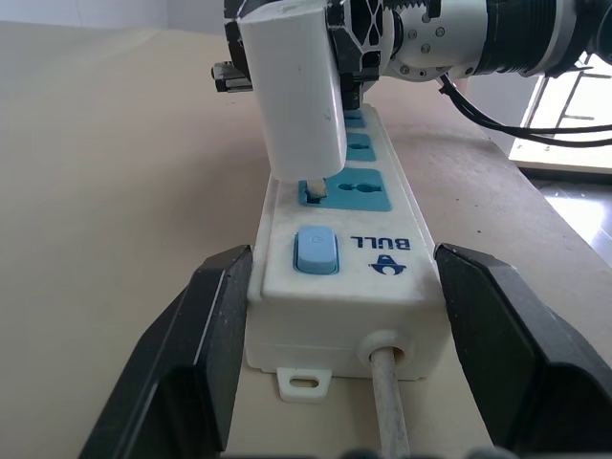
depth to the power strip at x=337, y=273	10.5 cm
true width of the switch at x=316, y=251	1.3 cm
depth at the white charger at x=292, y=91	9.4 cm
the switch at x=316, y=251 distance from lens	10.8 cm
